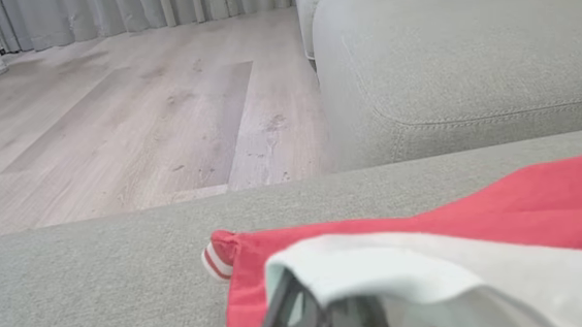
- the surface at (115, 168) vs the surface at (123, 109) nearer: The surface at (115, 168).
- the surface at (8, 209) depth: 4.2 feet.
- the surface at (8, 209) distance from the surface at (123, 109): 2.3 feet.
